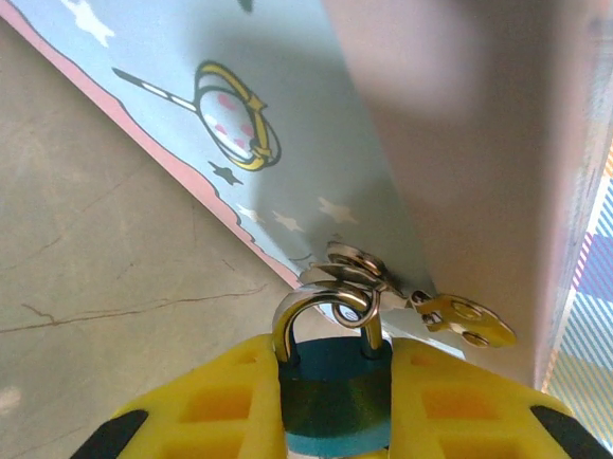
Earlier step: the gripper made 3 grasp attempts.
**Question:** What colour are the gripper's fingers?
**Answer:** The gripper's fingers are yellow.

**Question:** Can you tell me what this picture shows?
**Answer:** A yellow gripper holds a small padlock with a metal ring and a gold-coloured tag through its shackle, beside a pastel surface printed with stars and a wand-like drawing.

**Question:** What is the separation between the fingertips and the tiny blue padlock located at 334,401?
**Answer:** About 1.5 centimeters

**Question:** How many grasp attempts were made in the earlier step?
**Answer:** 3 attempts

